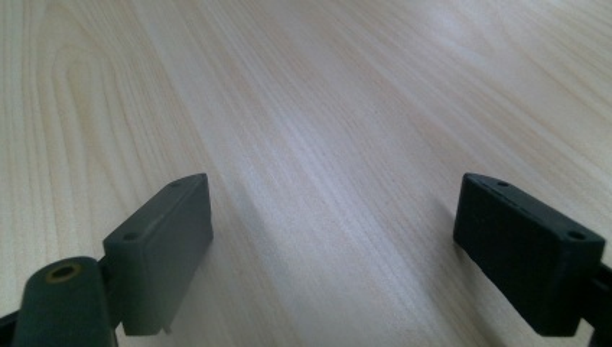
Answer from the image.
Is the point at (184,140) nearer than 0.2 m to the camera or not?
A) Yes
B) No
A) Yes
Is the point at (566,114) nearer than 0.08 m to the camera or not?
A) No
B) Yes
A) No
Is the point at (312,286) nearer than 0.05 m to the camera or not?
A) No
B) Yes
A) No
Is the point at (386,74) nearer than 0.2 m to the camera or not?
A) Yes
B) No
A) Yes
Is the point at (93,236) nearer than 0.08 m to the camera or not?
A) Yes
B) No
B) No
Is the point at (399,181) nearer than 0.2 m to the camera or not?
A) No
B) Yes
B) Yes
